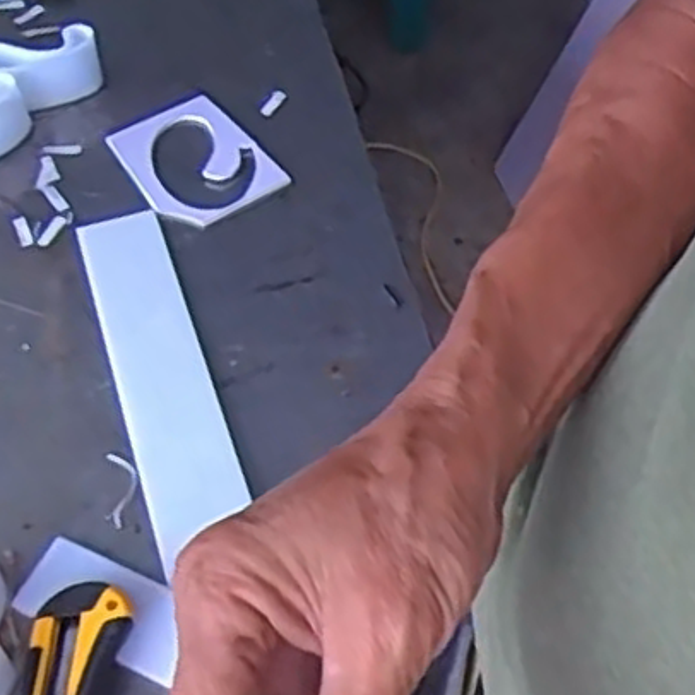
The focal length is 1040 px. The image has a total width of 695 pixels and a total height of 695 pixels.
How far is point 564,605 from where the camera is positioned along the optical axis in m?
0.308

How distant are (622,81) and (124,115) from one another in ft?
1.426

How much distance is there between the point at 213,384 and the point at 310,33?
32.7cm

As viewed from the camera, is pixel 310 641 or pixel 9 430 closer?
pixel 310 641

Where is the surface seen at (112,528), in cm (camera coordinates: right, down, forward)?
(-11.7, 8.9, 53.3)

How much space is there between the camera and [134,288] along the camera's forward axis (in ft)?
2.063

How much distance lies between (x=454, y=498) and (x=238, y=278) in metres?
0.379

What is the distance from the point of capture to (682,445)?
0.924ft

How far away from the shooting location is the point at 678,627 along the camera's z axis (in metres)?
0.273

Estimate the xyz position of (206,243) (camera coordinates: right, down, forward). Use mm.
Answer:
(-90, -66, 665)

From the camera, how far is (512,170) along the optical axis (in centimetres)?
170.4

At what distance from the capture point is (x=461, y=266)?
65.19 inches

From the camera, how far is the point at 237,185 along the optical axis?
0.681 metres

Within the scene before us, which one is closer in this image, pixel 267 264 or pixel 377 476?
pixel 377 476

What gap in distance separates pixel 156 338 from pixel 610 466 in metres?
0.350

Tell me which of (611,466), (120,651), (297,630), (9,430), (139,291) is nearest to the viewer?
(297,630)

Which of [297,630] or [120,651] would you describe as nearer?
[297,630]

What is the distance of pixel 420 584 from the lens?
266 mm

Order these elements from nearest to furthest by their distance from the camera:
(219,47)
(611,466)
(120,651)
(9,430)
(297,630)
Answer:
(297,630)
(611,466)
(120,651)
(9,430)
(219,47)

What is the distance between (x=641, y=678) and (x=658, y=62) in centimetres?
21.9

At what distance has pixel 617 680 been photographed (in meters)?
0.290

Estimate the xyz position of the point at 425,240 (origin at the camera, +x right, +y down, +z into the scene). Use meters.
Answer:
(0.128, -0.176, 1.701)

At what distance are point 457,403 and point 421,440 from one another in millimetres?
20
